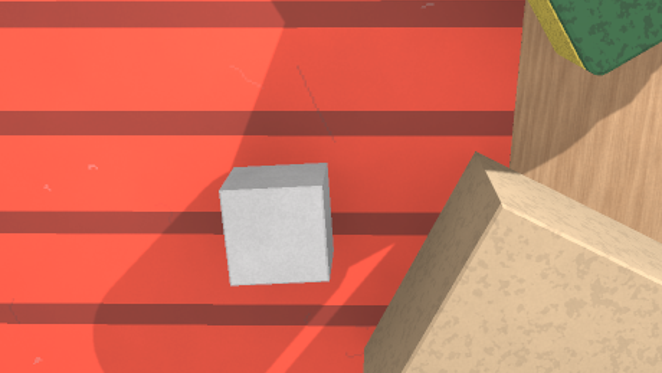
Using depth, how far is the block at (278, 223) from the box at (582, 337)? Close to 8.9 cm.
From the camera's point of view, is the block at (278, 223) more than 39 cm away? no
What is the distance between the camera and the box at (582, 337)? Depth: 19.2 cm.
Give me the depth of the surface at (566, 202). Looks like 22.4 cm.
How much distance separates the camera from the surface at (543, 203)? I'd say 20.6 cm.
